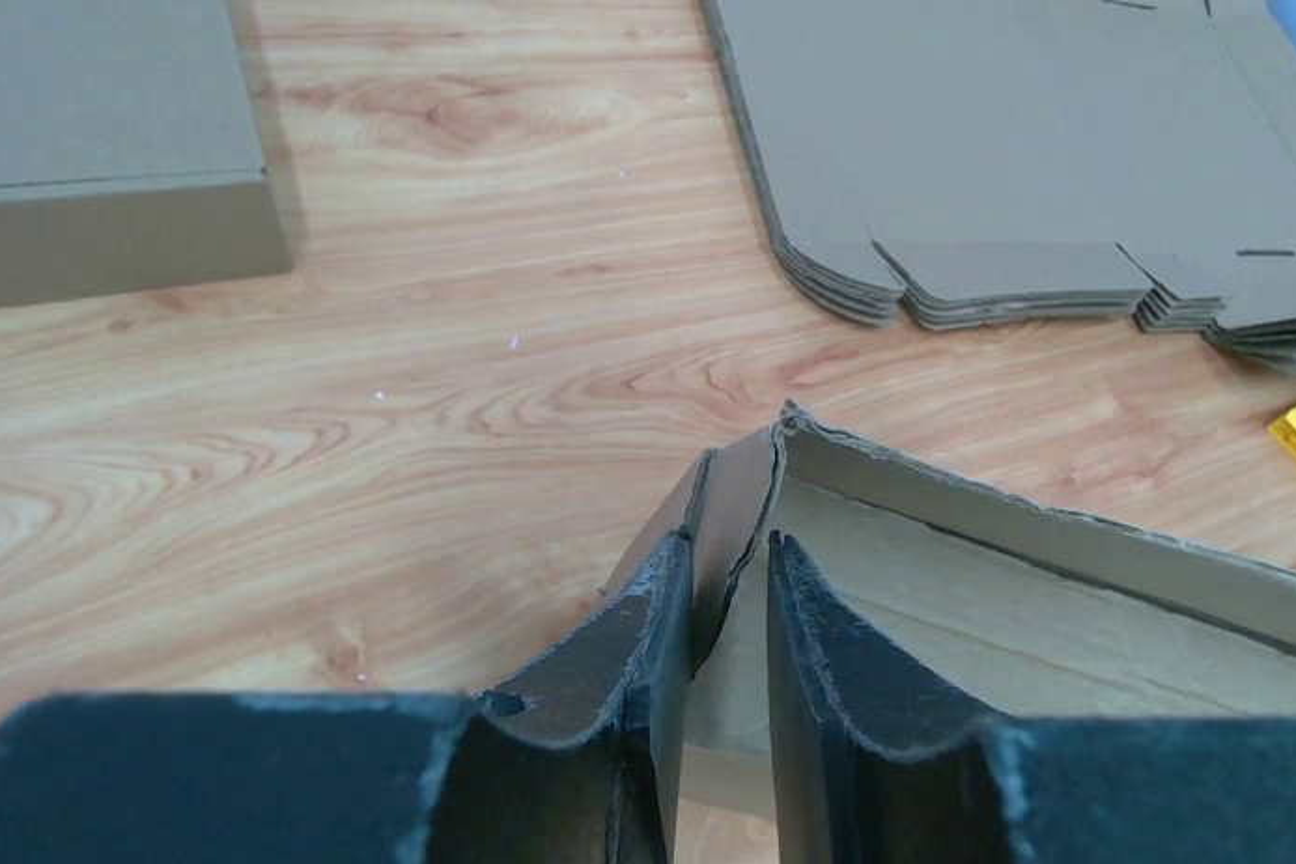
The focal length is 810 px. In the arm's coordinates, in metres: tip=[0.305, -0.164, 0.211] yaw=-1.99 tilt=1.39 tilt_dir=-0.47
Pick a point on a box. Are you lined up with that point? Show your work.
Box: pixel (99, 172)
Where the gripper would land if lowered straight down: (588, 731)
Error right in the image: about -0.202 m
Error up in the image: about 0.167 m
Image right, in the arm's axes = (cos(yaw), sin(yaw)) = (cos(-1.99), sin(-1.99)) = (-0.407, -0.913)
Image up, in the arm's axes = (-sin(yaw), cos(yaw)) = (0.913, -0.407)
Move = error right * image right + error up * image up = -0.202 * (-0.407, -0.913) + 0.167 * (0.913, -0.407) = (0.235, 0.116) m
Goal = tip + move = (0.305, -0.164) + (0.235, 0.116) = (0.540, -0.048) m
Distance to move = sqrt(0.235^2 + 0.116^2) = 0.262 m
Lined up (within 0.02 m)? 0.262 >= 0.02, so no
